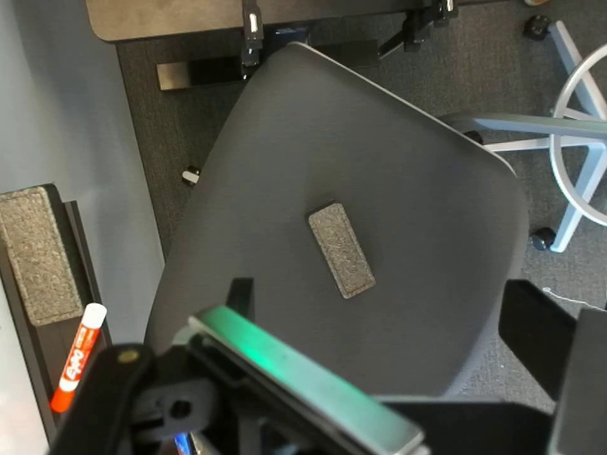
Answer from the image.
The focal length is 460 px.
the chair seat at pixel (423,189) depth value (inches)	25
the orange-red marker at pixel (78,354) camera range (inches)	18
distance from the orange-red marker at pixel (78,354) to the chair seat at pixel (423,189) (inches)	18
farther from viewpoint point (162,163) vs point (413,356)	point (162,163)
